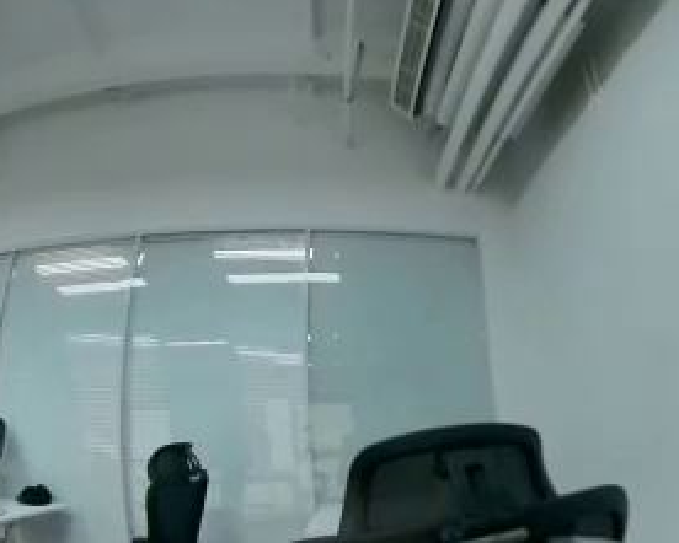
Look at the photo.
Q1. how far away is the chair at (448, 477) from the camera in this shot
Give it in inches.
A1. The camera is 16.9 in from the chair at (448, 477).

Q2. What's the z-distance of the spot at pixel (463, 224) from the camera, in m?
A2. 2.357 m or so.

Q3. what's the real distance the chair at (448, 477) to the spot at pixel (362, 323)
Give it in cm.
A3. It's about 171.5 cm.

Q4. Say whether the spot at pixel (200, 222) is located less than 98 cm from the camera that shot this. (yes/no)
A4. no

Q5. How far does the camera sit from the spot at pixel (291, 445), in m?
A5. Its depth is about 1.908 m.

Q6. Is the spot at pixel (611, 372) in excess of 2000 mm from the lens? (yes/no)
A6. no

